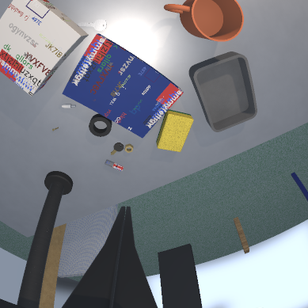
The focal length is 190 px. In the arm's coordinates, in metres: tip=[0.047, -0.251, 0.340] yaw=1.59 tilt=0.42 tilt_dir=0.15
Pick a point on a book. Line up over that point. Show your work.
Book: pixel (121, 86)
Spot straight below the gripper: (128, 87)
Offset right in the picture ~ -0.014 m
Offset up in the picture ~ 0.002 m
Picture right, in the arm's axes = (cos(yaw), sin(yaw)) = (cos(1.59), sin(1.59)) = (-0.019, 1.000)
Picture up, in the arm's axes = (-sin(yaw), cos(yaw)) = (-1.000, -0.019)
Move = offset right * picture right + offset up * picture up = -0.014 * (-0.019, 1.000) + 0.002 * (-1.000, -0.019) = (-0.002, -0.014) m
New position = tip + move = (0.047, -0.251) + (-0.002, -0.014) = (0.045, -0.265) m
Length of the move = sqrt((-0.002)**2 + (-0.014)**2) = 0.014 m
Lined up before moving (within 0.02 m)? 0.014 < 0.02, so yes
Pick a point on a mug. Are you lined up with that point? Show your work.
Mug: pixel (210, 16)
Spot straight below the gripper: (128, 87)
Offset right in the picture ~ 0.155 m
Offset up in the picture ~ 0.159 m
Picture right, in the arm's axes = (cos(yaw), sin(yaw)) = (cos(1.59), sin(1.59)) = (-0.019, 1.000)
Picture up, in the arm's axes = (-sin(yaw), cos(yaw)) = (-1.000, -0.019)
Move = offset right * picture right + offset up * picture up = 0.155 * (-0.019, 1.000) + 0.159 * (-1.000, -0.019) = (-0.162, 0.152) m
New position = tip + move = (0.047, -0.251) + (-0.162, 0.152) = (-0.115, -0.099) m
Length of the move = sqrt((-0.162)**2 + 0.152**2) = 0.222 m
Lined up (within 0.02 m)? 0.222 >= 0.02, so no
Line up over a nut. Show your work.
Nut: pixel (128, 150)
Spot straight below the gripper: (128, 87)
Offset right in the picture ~ -0.003 m
Offset up in the picture ~ -0.169 m
Picture right, in the arm's axes = (cos(yaw), sin(yaw)) = (cos(1.59), sin(1.59)) = (-0.019, 1.000)
Picture up, in the arm's axes = (-sin(yaw), cos(yaw)) = (-1.000, -0.019)
Move = offset right * picture right + offset up * picture up = -0.003 * (-0.019, 1.000) + (-0.169) * (-1.000, -0.019) = (0.169, 0.000) m
New position = tip + move = (0.047, -0.251) + (0.169, 0.000) = (0.216, -0.251) m
Length of the move = sqrt(0.169**2 + 0.000**2) = 0.169 m
Lined up before moving (within 0.02 m)? 0.169 >= 0.02, so no
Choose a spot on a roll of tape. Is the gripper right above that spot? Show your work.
Roll of tape: pixel (100, 131)
Spot straight below the gripper: (128, 87)
Offset right in the picture ~ -0.068 m
Offset up in the picture ~ -0.108 m
Picture right, in the arm's axes = (cos(yaw), sin(yaw)) = (cos(1.59), sin(1.59)) = (-0.019, 1.000)
Picture up, in the arm's axes = (-sin(yaw), cos(yaw)) = (-1.000, -0.019)
Move = offset right * picture right + offset up * picture up = -0.068 * (-0.019, 1.000) + (-0.108) * (-1.000, -0.019) = (0.109, -0.066) m
New position = tip + move = (0.047, -0.251) + (0.109, -0.066) = (0.156, -0.317) m
Length of the move = sqrt(0.109**2 + (-0.066)**2) = 0.127 m
Lined up (within 0.02 m)? 0.127 >= 0.02, so no
